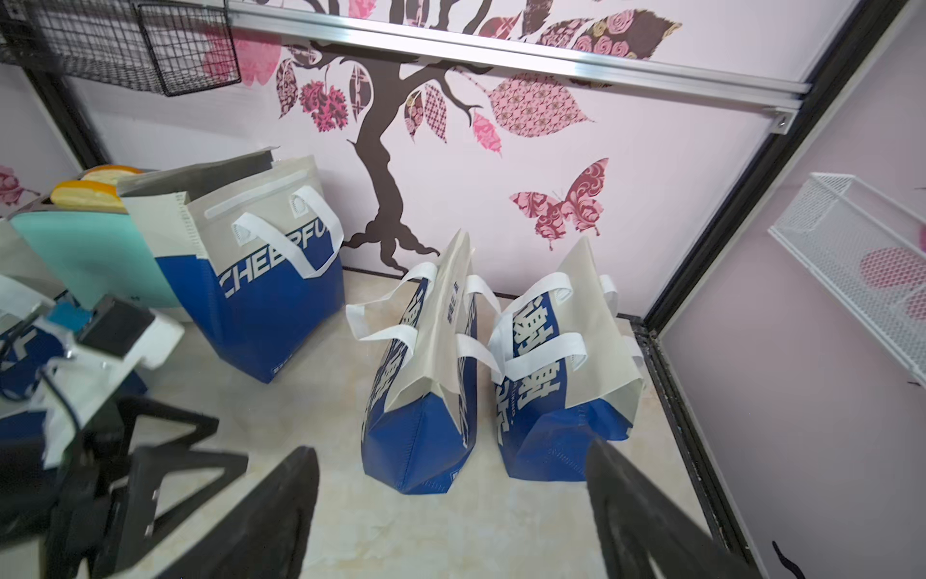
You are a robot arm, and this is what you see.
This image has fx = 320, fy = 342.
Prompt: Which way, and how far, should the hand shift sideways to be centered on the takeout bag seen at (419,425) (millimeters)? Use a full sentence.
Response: Seen from the wrist camera, the takeout bag seen at (419,425) is offset from the fingertips by 36 mm left.

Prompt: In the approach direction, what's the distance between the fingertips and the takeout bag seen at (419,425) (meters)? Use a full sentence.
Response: The along-axis distance from the fingertips to the takeout bag seen at (419,425) works out to 0.179 m.

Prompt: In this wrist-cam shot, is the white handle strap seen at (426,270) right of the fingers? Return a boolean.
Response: false

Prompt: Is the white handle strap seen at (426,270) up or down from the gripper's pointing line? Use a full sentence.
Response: To aim directly at the white handle strap seen at (426,270), the end effector must shift, in its own frame, down.

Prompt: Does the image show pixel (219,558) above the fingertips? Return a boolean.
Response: False.

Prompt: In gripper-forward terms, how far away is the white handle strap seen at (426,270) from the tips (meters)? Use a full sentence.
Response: Depth-wise, along the approach, the white handle strap seen at (426,270) lies in front of the fingers by 0.283 m.

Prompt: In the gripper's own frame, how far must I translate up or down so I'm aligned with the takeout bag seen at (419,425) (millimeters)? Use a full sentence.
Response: For the arm to point straight at the takeout bag seen at (419,425), its up/down shift in the end effector's frame is 194 mm down.

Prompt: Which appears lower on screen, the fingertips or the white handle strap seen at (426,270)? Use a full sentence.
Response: The fingertips are lower in the photo.

